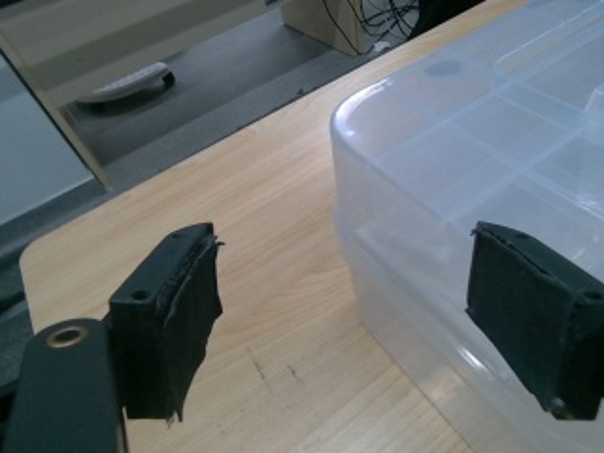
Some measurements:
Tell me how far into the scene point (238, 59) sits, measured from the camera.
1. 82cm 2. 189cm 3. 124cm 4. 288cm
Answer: 2.
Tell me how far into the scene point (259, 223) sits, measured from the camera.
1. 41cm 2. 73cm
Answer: 1.
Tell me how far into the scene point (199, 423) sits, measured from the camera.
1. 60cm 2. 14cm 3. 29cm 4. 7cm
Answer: 3.
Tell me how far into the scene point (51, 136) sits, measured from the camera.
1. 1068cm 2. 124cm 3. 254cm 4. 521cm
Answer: 2.
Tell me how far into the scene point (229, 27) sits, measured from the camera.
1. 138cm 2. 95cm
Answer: 1.
